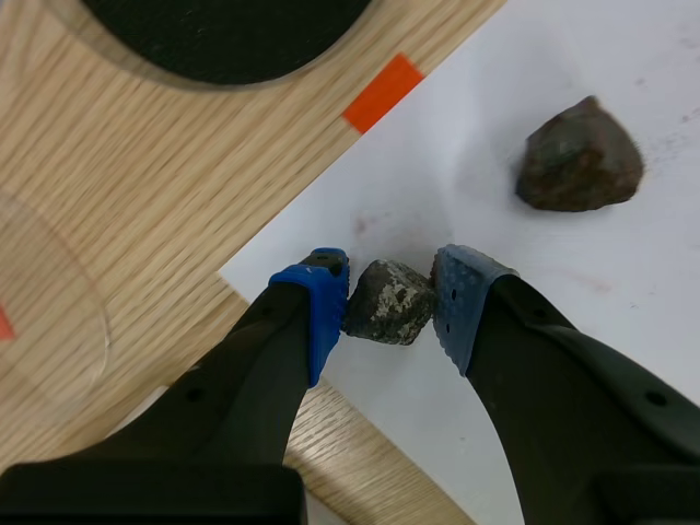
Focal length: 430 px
the darker brown rock seen at (584, 164) z distance from camera (cm) ... 8.6
the small grey speckled mineral seen at (392, 301) grip opening (cm) ... 2.3
lens-to-white paper sheet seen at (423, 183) distance (cm) ... 11.1
